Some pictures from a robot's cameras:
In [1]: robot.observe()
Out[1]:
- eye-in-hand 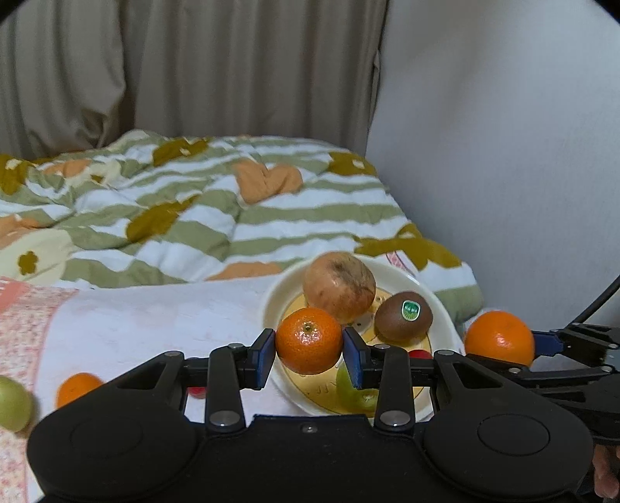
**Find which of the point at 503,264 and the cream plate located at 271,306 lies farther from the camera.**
Of the point at 503,264 and the cream plate located at 271,306, the one with the larger depth is the point at 503,264.

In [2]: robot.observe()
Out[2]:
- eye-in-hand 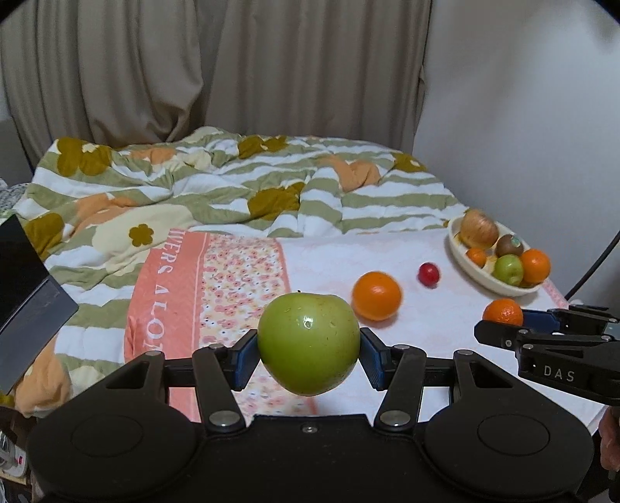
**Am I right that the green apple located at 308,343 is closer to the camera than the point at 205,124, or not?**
yes

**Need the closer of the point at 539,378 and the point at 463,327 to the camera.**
Weighing the point at 539,378 against the point at 463,327 for camera distance, the nearer is the point at 539,378.

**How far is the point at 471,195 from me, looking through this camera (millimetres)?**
Seen from the camera, the point at 471,195 lies at a depth of 1086 millimetres.

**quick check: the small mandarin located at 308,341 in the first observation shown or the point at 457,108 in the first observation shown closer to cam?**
Comparing how far the small mandarin located at 308,341 in the first observation shown and the point at 457,108 in the first observation shown are from the camera, the nearer is the small mandarin located at 308,341 in the first observation shown.

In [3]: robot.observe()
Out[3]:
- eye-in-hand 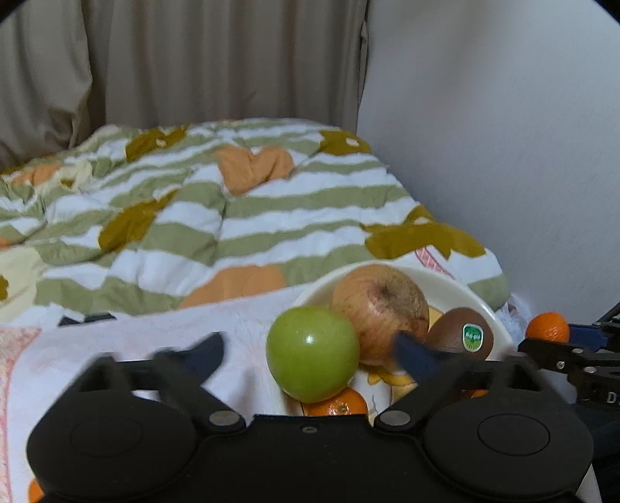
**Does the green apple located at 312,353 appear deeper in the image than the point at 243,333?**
no

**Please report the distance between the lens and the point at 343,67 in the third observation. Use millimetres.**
Along the camera's viewing axis, the point at 343,67 in the third observation is 1016 millimetres out.

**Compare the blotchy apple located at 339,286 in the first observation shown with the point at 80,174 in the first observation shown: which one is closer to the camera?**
For the blotchy apple located at 339,286 in the first observation shown versus the point at 80,174 in the first observation shown, closer to the camera is the blotchy apple located at 339,286 in the first observation shown.

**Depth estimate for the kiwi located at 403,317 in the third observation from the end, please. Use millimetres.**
The picture puts the kiwi located at 403,317 in the third observation from the end at a depth of 267 millimetres.

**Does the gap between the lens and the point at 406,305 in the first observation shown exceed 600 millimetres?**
no

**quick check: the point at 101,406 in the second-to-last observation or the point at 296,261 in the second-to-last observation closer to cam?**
The point at 101,406 in the second-to-last observation and the point at 296,261 in the second-to-last observation differ in depth, and the closer of them is the point at 101,406 in the second-to-last observation.

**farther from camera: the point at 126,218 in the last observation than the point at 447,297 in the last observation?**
yes

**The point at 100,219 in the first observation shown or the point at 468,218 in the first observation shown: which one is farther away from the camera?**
Comparing how far the point at 100,219 in the first observation shown and the point at 468,218 in the first observation shown are from the camera, the farther is the point at 468,218 in the first observation shown.

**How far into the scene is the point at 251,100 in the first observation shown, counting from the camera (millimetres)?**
Measured from the camera, the point at 251,100 in the first observation shown is 1119 millimetres away.

